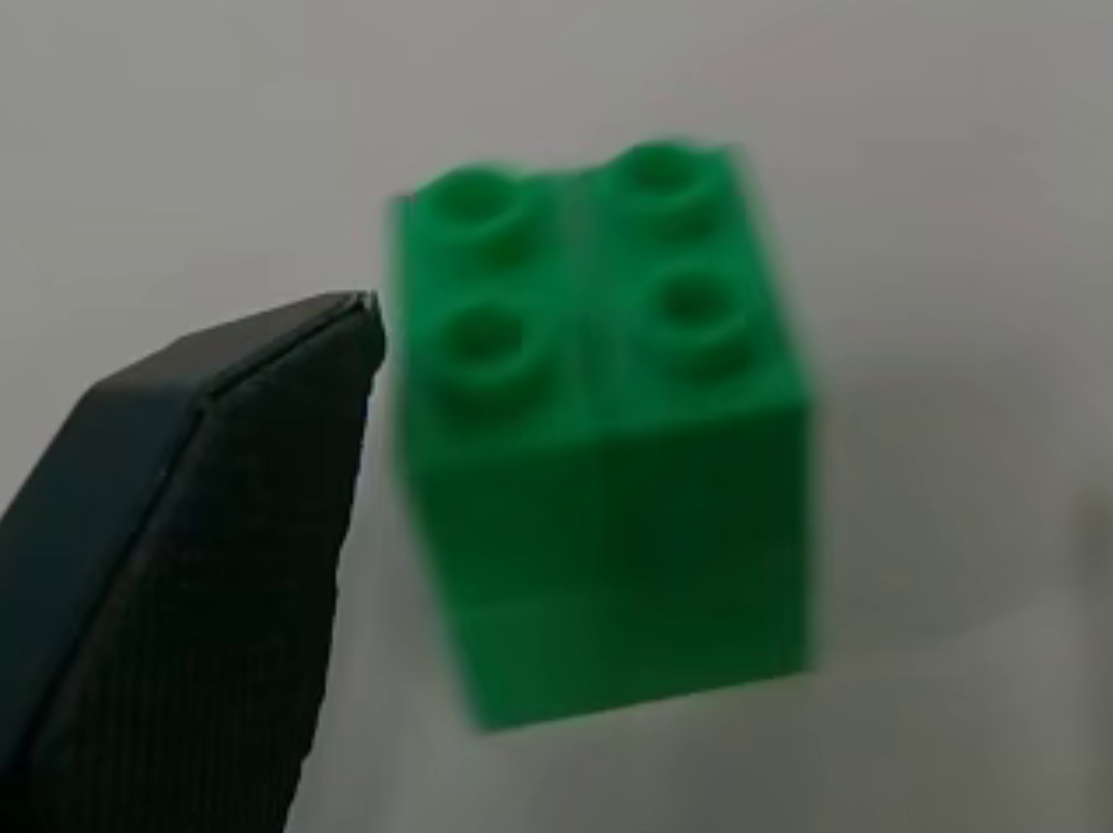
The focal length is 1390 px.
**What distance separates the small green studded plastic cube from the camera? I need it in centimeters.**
10.6 centimetres

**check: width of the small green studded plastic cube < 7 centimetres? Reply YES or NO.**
YES

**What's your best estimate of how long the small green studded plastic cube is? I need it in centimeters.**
4.9 centimetres

